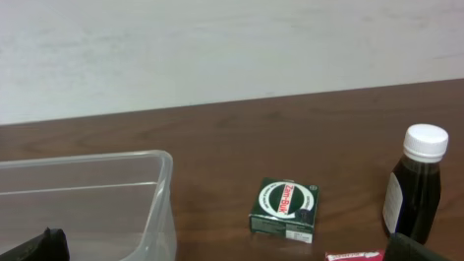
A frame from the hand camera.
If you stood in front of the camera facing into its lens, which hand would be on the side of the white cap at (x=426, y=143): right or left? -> Left.
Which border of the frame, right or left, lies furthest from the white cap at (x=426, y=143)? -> Left.
